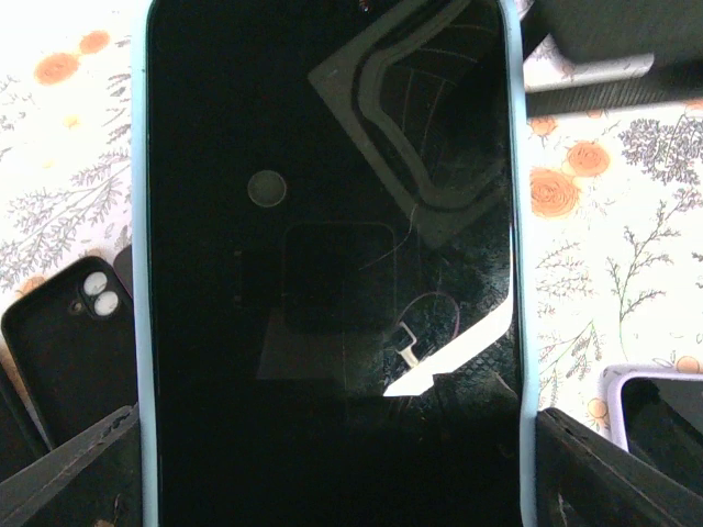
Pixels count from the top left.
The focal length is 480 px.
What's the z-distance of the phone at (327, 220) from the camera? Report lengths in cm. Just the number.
8.8
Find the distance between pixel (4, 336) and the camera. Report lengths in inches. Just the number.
11.2
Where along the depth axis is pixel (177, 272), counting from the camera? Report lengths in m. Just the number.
0.085
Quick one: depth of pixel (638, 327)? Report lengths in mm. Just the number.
279
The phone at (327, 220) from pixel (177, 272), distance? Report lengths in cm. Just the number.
2.9
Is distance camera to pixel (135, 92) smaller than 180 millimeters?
Yes
